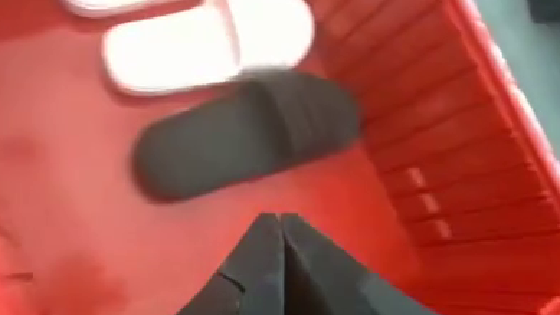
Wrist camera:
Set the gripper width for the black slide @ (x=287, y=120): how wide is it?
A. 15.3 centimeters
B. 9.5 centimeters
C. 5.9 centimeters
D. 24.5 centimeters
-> B
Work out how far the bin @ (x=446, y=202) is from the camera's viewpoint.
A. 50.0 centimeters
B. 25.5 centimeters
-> A
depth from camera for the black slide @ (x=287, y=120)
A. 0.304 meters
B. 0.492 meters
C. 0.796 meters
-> B
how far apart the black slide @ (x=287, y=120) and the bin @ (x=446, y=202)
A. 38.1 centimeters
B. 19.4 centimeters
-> B
